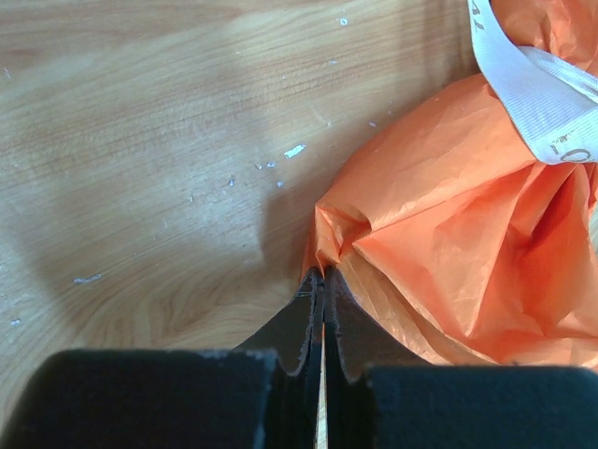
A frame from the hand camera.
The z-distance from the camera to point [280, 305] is 0.152 m.
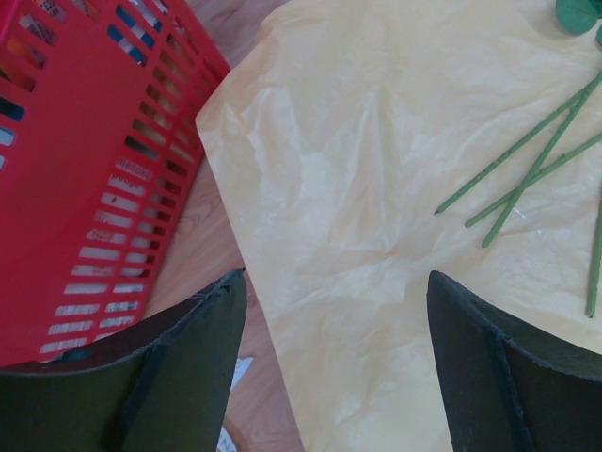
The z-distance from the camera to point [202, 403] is 0.103 m.
